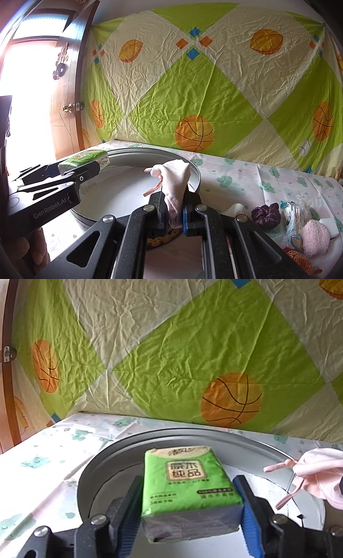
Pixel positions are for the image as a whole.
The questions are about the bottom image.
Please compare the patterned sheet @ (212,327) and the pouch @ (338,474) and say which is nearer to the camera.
the pouch
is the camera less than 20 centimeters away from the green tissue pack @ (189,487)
yes
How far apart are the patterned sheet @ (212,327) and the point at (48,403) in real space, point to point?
56.1 centimeters
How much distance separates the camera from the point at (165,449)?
13.9 centimeters
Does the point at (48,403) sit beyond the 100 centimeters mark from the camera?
no
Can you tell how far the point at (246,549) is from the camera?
17.2 centimeters
